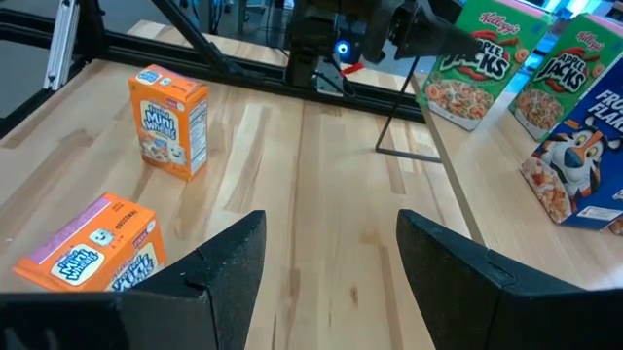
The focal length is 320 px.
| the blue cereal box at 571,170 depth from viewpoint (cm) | 26.1 |
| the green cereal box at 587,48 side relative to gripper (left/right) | right |
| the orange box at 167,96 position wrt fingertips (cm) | 16.1 left, then 1.6 up, then 24.3 forward |
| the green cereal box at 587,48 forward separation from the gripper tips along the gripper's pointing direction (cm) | 24.9 |
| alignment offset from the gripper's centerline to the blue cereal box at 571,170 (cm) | 20.7 right, then 3.3 down |
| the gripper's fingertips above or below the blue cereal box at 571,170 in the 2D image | below |
